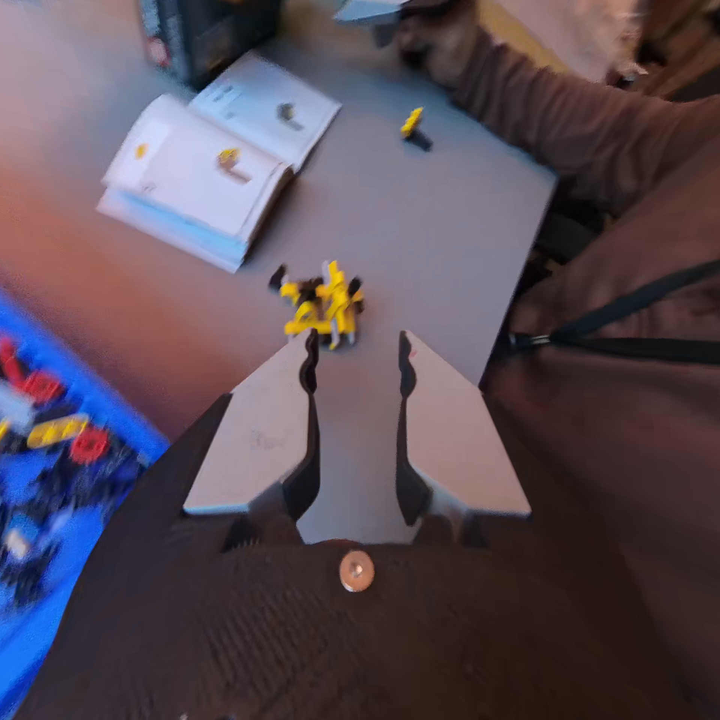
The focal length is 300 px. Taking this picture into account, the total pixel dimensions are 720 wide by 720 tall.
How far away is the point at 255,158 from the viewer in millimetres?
230

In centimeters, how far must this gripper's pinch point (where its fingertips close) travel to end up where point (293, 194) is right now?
18.9

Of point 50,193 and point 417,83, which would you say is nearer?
point 50,193

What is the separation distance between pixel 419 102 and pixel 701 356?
39.8 cm

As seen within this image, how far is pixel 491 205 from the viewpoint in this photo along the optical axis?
0.364 meters

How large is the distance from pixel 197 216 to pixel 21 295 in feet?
0.370

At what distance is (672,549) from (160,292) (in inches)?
13.87

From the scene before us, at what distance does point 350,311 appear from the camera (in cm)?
23.9

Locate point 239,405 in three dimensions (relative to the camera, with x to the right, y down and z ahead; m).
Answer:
(-0.035, 0.013, 0.088)

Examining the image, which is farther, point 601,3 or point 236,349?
point 601,3

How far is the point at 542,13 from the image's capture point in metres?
0.537

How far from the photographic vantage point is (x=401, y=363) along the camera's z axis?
0.402 feet

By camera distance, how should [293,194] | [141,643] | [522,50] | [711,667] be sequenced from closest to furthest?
[141,643] → [711,667] → [293,194] → [522,50]

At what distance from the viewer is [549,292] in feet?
1.118

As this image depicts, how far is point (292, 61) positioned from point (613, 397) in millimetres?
446

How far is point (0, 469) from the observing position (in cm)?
15.2

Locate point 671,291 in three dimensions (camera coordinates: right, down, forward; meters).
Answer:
(0.239, -0.052, 0.231)

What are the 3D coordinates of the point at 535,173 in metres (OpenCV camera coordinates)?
(0.243, -0.259, 0.419)

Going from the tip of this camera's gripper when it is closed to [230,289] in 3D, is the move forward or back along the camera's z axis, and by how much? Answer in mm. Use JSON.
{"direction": "forward", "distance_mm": 73}

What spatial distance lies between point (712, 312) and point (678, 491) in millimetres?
126

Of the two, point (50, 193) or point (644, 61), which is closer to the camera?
point (50, 193)

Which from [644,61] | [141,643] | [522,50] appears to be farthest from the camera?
[644,61]

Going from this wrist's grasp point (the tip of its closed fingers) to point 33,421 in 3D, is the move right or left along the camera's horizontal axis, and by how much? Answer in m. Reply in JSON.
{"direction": "left", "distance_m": 0.174}

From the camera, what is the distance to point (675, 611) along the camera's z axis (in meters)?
0.164

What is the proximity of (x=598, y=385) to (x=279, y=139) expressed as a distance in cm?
35.0

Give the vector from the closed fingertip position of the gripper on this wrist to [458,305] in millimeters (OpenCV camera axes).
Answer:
(97, -39, 145)

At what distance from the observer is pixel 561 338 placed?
284 mm
